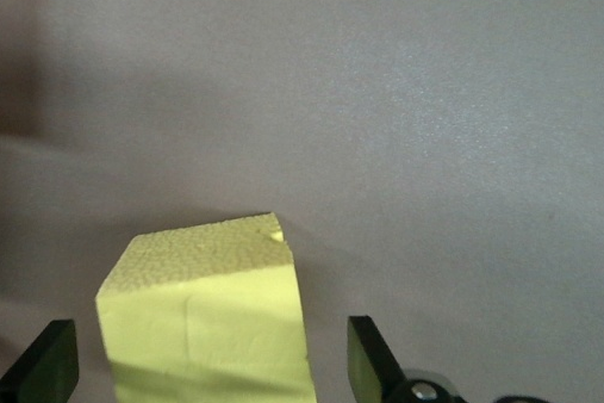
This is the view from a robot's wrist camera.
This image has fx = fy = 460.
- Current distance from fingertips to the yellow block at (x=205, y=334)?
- roughly 2.9 centimeters
